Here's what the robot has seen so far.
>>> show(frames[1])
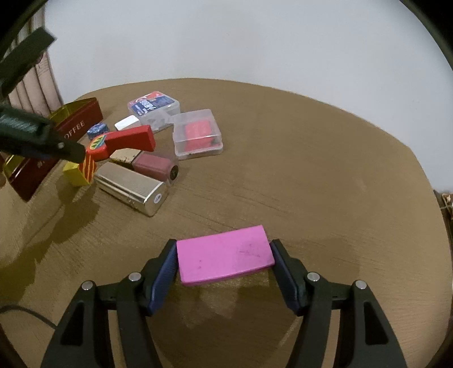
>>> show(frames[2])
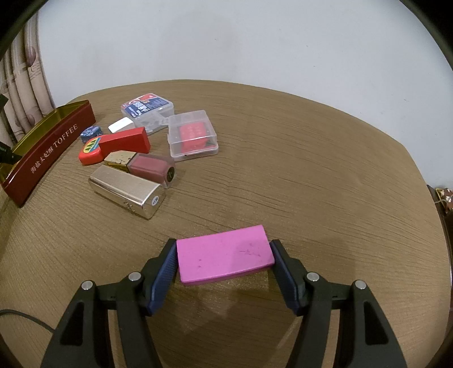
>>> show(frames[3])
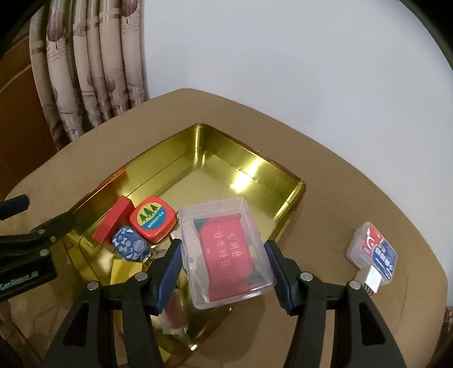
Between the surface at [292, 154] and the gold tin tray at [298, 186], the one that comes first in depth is the gold tin tray at [298, 186].
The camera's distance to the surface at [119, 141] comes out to 0.27 metres.
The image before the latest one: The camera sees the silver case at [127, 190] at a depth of 0.12 metres.
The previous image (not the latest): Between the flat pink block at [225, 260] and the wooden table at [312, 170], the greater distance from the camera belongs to the wooden table.
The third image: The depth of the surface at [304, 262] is 0.18 metres.
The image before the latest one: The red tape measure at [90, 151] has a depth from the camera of 0.15 metres.
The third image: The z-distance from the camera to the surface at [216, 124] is 0.33 metres.
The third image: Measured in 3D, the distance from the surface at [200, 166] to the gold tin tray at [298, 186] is 0.14 metres.
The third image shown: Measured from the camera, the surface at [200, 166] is 0.24 metres away.
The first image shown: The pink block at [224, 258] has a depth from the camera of 0.10 metres.
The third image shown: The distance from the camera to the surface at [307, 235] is 0.20 metres.
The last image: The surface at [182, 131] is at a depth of 0.21 metres.
